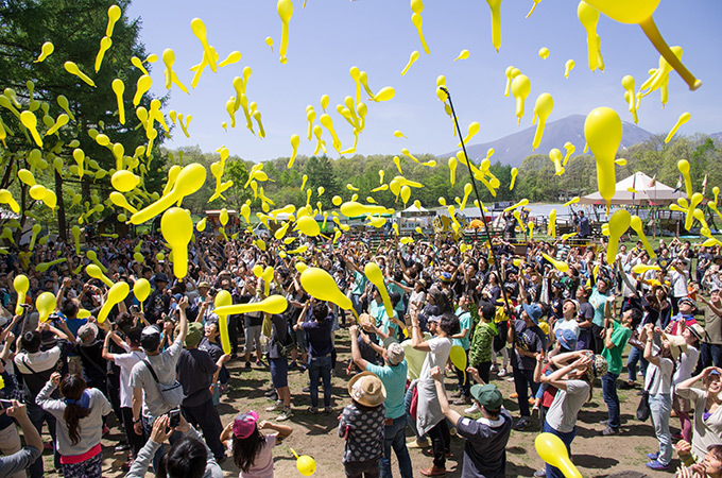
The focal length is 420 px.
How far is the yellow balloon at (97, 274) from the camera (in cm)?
476.0
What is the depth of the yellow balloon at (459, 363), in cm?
433.4
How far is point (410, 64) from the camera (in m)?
4.324
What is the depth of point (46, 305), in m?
3.938
